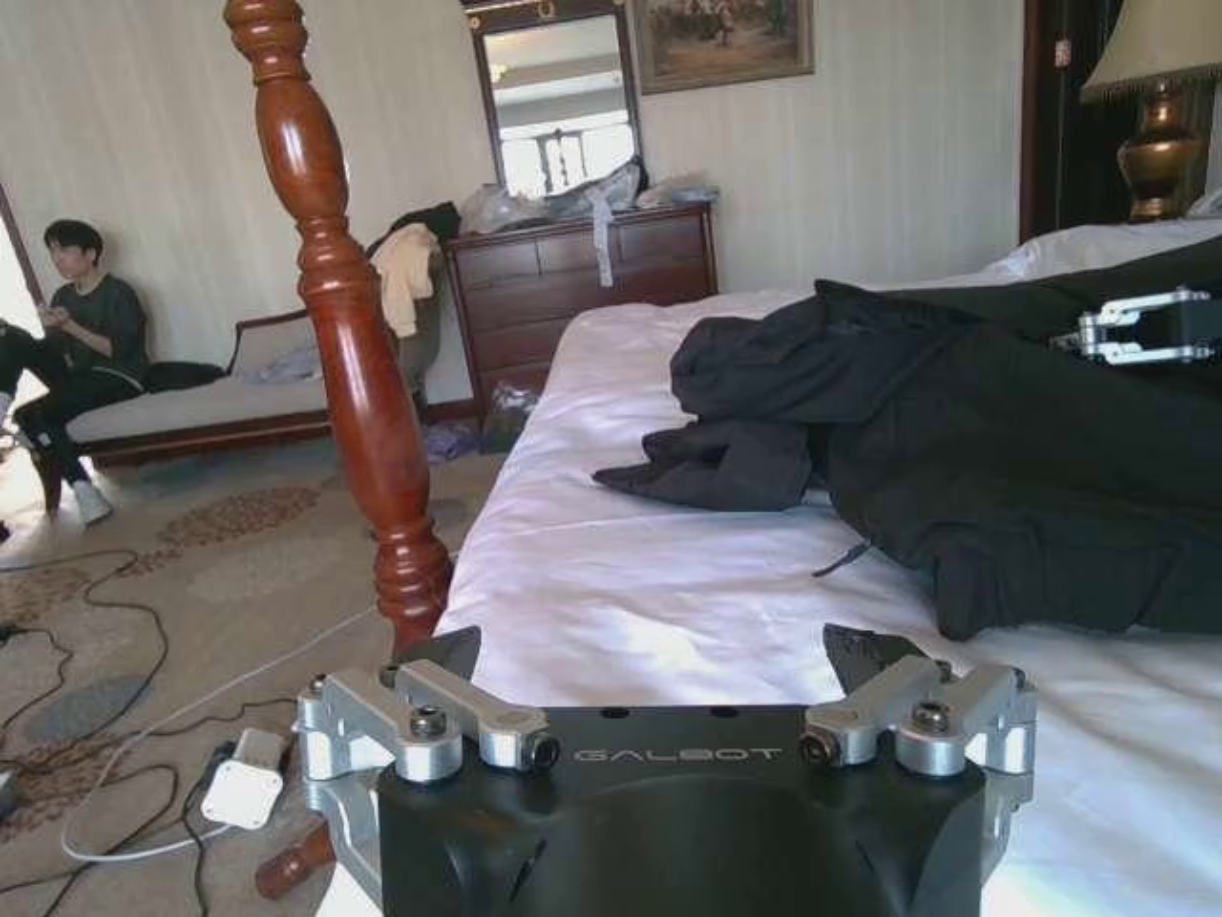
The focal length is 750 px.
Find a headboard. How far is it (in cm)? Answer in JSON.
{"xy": [375, 425], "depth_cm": 84.3}
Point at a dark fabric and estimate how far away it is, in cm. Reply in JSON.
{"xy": [1028, 472], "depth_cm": 41.0}
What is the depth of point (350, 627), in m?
1.856
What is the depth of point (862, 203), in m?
3.705
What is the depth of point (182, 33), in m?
3.464
